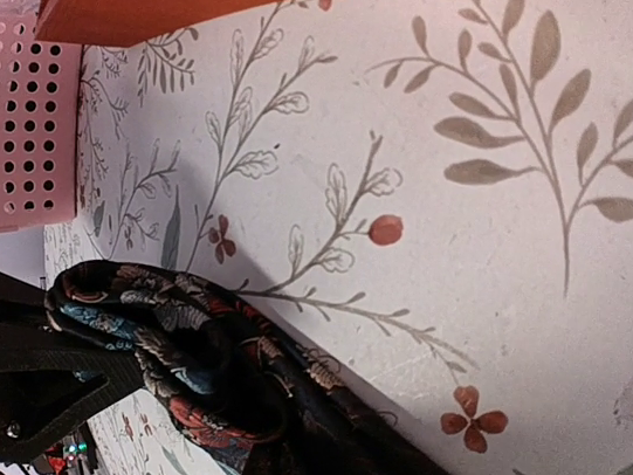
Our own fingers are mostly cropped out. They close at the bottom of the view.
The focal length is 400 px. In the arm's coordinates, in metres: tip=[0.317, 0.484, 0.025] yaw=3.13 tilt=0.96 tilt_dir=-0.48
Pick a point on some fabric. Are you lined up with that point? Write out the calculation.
Fabric: at (322, 466)
Spot straight below the gripper: (297, 442)
Offset right in the picture ~ 0.018 m
Offset up in the picture ~ 0.005 m (as if seen from straight overhead; perspective puts the point's pixel below the landing spot)
Picture right, in the arm's axes = (cos(yaw), sin(yaw)) = (cos(3.13), sin(3.13)) = (-1.000, 0.012)
Picture up, in the arm's axes = (-sin(yaw), cos(yaw)) = (-0.012, -1.000)
Move = offset right * picture right + offset up * picture up = 0.018 * (-1.000, 0.012) + 0.005 * (-0.012, -1.000) = (-0.018, -0.005) m
New position = tip + move = (0.317, 0.484) + (-0.018, -0.005) = (0.299, 0.479) m
Length of the move = sqrt((-0.018)**2 + (-0.005)**2) = 0.019 m
Lined up (within 0.02 m)? 0.019 < 0.02, so yes
